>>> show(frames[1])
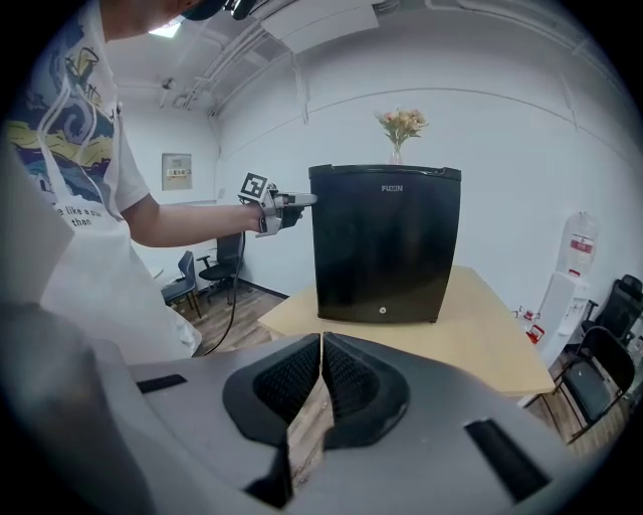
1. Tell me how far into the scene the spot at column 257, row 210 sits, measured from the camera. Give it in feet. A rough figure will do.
1 ft from the camera.
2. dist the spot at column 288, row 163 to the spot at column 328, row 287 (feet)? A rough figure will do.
It comes to 5 ft.
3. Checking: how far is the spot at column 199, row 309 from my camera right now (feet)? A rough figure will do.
6 ft, roughly.
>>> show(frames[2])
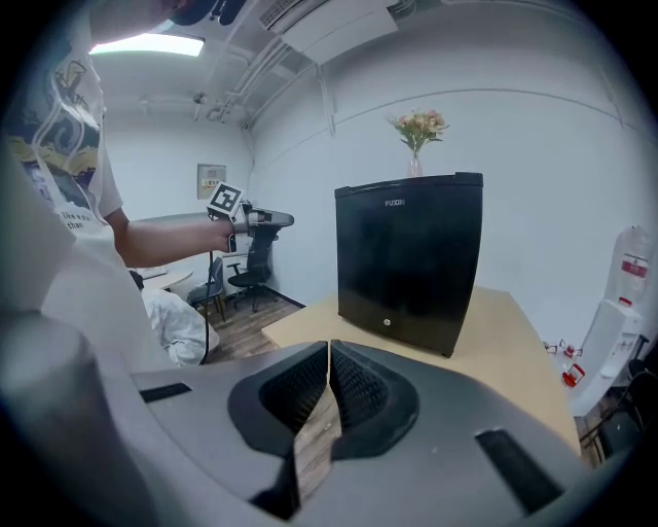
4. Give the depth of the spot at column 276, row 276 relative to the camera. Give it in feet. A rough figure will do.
It's 8 ft away.
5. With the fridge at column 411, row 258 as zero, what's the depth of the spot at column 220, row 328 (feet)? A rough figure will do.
I'd say 4 ft.
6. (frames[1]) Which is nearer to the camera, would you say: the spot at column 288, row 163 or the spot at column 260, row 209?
The spot at column 260, row 209 is nearer.
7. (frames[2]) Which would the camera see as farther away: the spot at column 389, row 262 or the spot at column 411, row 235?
Probably the spot at column 389, row 262.
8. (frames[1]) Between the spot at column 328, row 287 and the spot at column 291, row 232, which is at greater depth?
the spot at column 291, row 232
